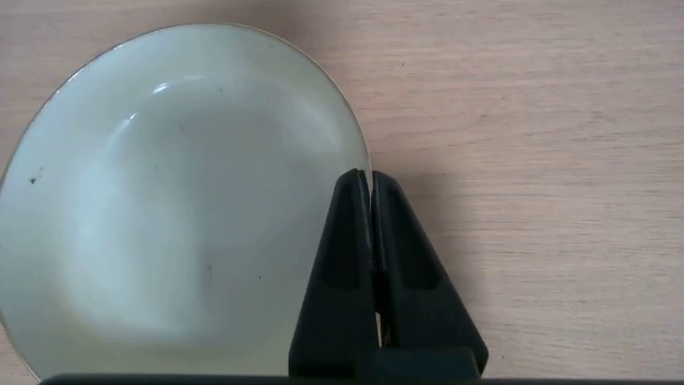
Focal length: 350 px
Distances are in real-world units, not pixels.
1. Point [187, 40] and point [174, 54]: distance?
Somewhere around 9 mm.
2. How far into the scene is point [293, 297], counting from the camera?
Close to 146 mm.
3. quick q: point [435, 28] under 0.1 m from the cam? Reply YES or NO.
NO
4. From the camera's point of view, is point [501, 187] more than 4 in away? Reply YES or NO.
YES
